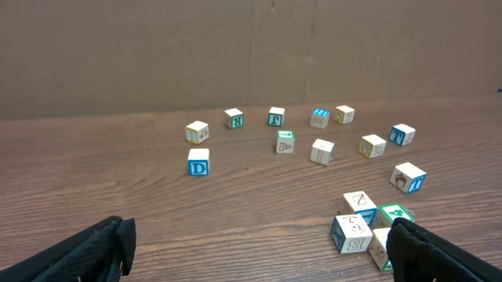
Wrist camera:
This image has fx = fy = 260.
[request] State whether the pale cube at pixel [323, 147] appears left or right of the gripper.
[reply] Right
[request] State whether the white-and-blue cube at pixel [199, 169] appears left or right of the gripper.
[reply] Left
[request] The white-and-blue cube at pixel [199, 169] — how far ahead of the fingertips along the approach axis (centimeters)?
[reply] ~25.7 cm
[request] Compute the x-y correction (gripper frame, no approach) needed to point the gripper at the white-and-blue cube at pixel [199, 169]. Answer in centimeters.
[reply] 7.9 cm to the left, 13.5 cm down
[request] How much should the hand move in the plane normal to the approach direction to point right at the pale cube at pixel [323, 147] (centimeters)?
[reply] 11.7 cm to the right, 12.0 cm down
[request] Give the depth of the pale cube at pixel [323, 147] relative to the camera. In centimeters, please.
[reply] ~41.8 cm
